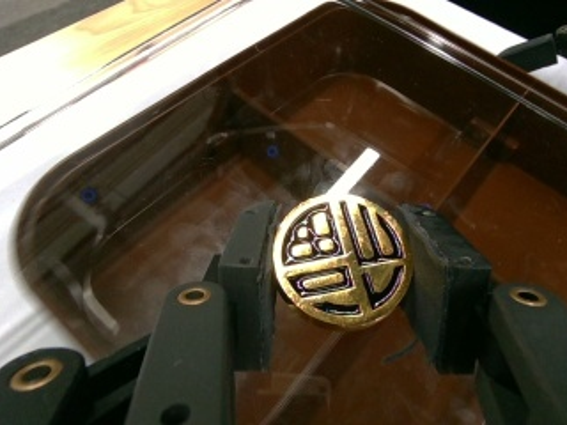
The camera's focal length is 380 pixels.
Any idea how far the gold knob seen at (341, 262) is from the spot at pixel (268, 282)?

It's about 1.7 cm.

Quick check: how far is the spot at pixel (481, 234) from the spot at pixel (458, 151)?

I get 6.5 cm.

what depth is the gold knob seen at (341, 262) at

About 8.4 cm.

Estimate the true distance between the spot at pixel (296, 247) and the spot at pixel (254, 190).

About 14.5 cm, straight-line.

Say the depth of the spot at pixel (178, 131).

That's 20.0 cm.

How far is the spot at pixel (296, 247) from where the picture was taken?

It's about 8.7 cm away.

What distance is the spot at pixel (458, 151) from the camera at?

About 26.0 cm from the camera.

